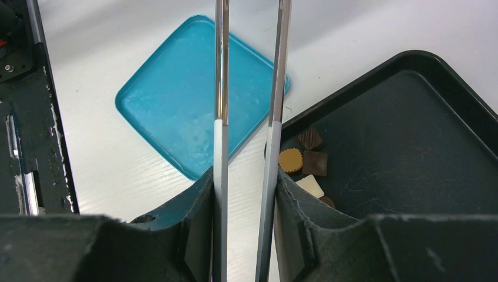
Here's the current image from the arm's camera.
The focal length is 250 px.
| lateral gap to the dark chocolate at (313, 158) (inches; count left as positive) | -3.0 |
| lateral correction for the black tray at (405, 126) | right |
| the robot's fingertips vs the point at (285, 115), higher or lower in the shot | lower |
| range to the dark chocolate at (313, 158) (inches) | 11.4 |
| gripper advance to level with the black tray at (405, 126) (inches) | 4.9 |
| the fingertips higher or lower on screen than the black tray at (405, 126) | lower |
